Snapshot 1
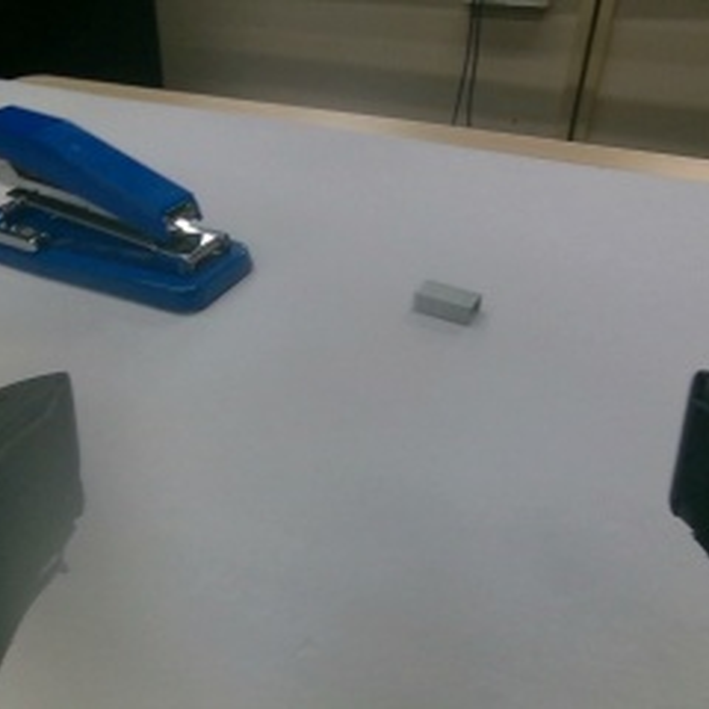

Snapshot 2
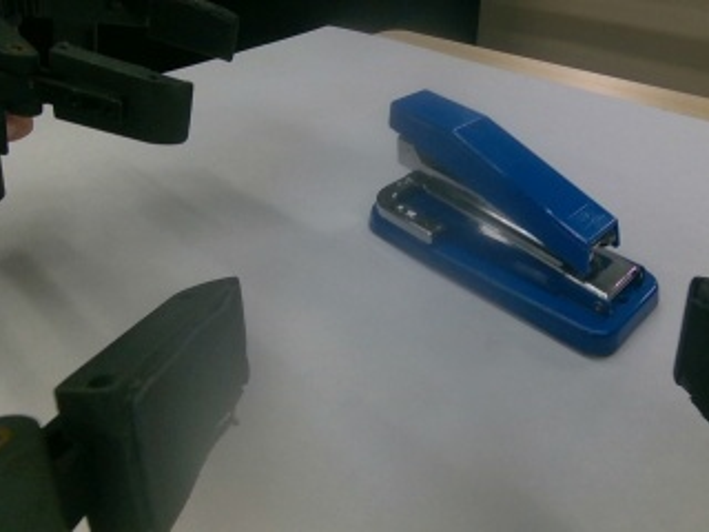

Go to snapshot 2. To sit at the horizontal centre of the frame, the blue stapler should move left.
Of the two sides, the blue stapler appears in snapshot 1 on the left.
